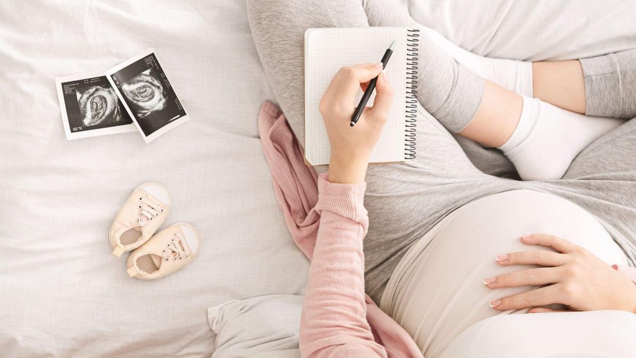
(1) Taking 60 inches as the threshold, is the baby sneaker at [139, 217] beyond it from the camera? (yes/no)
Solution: no
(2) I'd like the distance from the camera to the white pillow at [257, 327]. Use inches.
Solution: 35.2 inches
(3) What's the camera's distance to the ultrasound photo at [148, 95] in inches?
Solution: 37.8 inches
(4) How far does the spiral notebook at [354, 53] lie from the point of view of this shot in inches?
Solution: 32.5 inches
